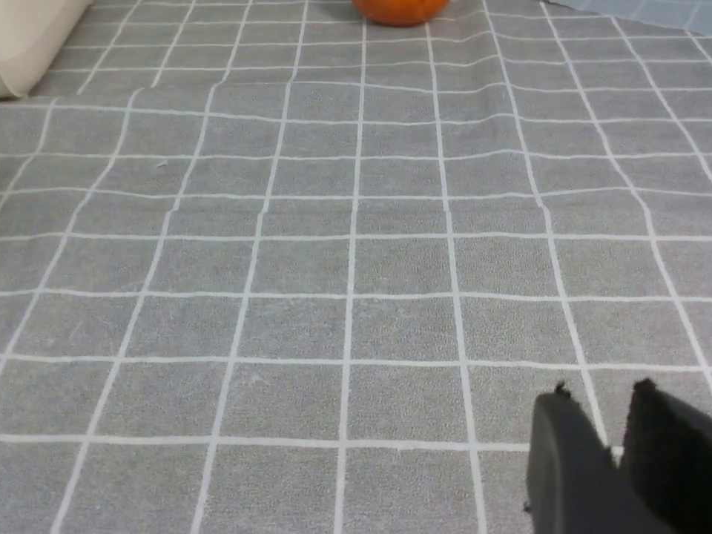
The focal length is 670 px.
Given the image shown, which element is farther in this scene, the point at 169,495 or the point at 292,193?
the point at 292,193

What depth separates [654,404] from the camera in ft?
0.335

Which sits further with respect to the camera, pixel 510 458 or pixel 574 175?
pixel 574 175

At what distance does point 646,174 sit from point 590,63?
0.136 metres

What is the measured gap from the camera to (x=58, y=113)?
42.6 cm

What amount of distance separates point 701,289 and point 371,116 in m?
0.217

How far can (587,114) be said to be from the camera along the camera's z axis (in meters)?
0.426

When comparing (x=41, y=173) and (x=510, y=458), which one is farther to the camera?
(x=41, y=173)

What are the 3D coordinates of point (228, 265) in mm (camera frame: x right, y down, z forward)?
(-63, -1, 328)

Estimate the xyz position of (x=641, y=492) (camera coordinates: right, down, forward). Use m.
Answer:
(0.042, 0.033, 0.101)

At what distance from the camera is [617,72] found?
46.6cm

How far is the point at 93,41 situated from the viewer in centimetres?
52.7

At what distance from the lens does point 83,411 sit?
264 mm

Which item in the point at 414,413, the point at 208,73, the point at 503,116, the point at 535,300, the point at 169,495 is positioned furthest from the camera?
the point at 208,73

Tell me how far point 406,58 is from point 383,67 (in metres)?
0.022

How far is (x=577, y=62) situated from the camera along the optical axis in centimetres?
47.7

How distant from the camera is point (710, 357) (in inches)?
11.03

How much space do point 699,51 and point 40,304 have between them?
0.459 meters

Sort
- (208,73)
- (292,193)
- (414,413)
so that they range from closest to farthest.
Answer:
1. (414,413)
2. (292,193)
3. (208,73)

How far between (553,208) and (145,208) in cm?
21.7

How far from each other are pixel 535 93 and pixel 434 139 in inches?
3.41

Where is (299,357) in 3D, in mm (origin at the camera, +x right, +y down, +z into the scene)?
(-24, 38, 283)

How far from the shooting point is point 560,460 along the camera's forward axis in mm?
88
